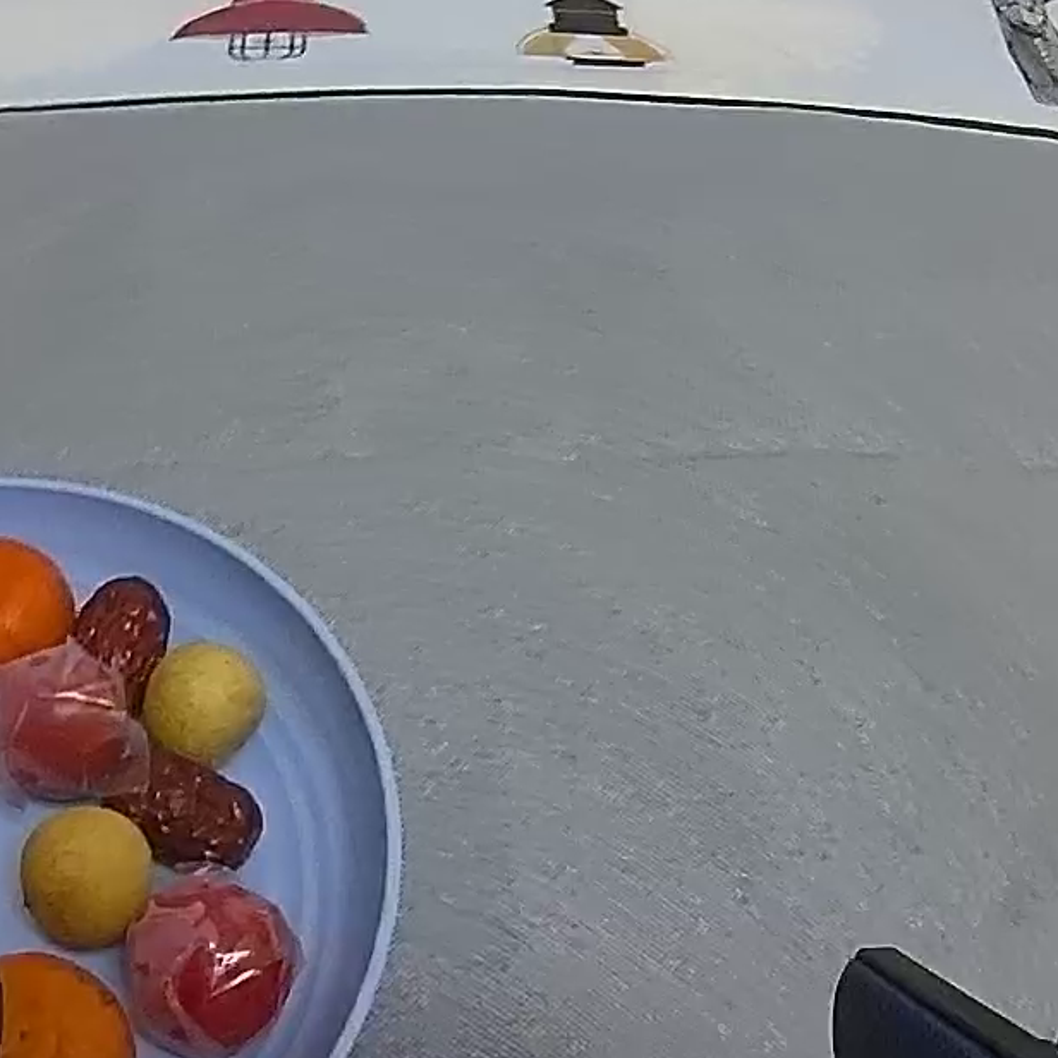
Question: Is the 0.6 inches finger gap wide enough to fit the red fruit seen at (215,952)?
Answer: Nope.

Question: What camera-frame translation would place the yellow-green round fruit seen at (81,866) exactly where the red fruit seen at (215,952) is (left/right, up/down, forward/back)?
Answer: Right 1.1 inches / down 0.5 inches / back 0.4 inches.

